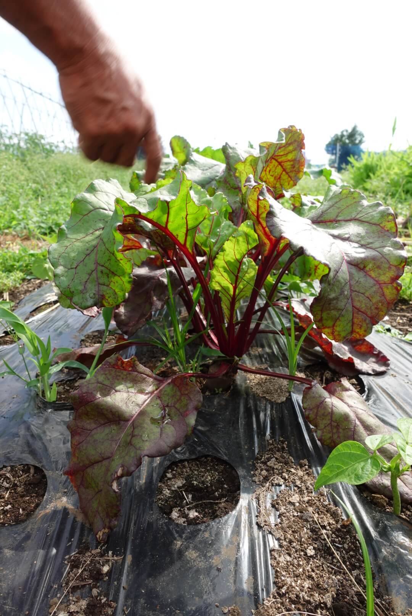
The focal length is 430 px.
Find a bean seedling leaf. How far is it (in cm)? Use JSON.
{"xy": [348, 466], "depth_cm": 28.1}
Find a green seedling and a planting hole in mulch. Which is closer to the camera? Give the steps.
Green seedling: at (177, 334), depth: about 44.3 cm
Planting hole in mulch: at (198, 490), depth: about 36.8 cm
Depths: 36.8 < 44.3
Answer: planting hole in mulch
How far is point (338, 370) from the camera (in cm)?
49.5
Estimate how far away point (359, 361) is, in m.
0.497
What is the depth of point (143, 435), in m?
0.329
